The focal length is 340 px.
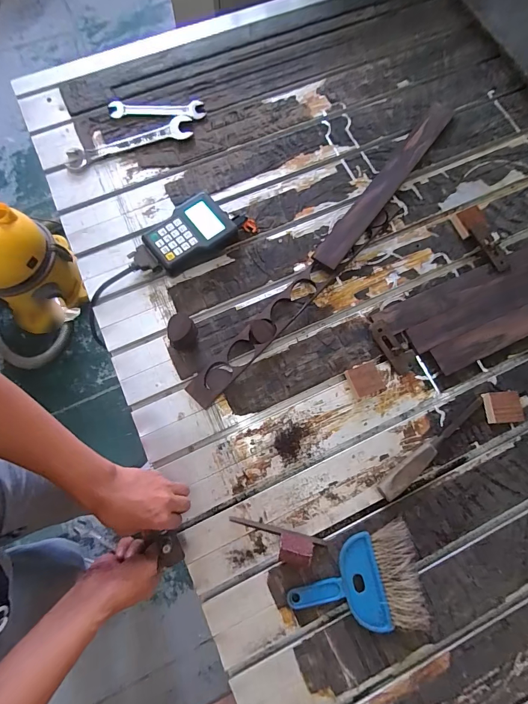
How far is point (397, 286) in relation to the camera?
0.63m

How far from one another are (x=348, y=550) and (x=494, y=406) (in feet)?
1.07

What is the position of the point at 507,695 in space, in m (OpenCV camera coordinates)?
(0.335, 0.472, 0.472)

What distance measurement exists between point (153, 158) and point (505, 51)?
2.687 feet

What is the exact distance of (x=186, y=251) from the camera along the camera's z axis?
0.60 meters

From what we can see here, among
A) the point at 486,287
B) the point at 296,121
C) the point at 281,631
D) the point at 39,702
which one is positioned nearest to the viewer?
the point at 39,702

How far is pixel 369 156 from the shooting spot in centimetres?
69.6

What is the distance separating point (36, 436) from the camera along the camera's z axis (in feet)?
1.21

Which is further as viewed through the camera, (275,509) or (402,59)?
(402,59)

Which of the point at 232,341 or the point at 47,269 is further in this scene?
the point at 47,269

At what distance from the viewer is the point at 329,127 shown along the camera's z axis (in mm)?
712

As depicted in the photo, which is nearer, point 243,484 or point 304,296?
point 243,484

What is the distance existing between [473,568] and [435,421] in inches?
8.52

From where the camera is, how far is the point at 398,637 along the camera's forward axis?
1.556 ft

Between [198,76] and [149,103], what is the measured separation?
129 mm

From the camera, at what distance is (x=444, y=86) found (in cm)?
74.6

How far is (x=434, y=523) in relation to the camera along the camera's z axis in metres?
0.53

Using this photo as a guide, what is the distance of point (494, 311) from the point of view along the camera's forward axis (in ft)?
1.99

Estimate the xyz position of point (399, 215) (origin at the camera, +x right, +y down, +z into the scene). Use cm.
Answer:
(26.1, -26.4, 66.2)

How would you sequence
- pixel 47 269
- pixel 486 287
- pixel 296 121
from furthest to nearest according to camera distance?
pixel 47 269, pixel 296 121, pixel 486 287

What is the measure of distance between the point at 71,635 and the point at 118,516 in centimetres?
12.0

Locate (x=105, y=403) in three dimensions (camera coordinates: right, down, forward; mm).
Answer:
(-603, 196, 1303)

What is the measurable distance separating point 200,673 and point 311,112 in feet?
5.22
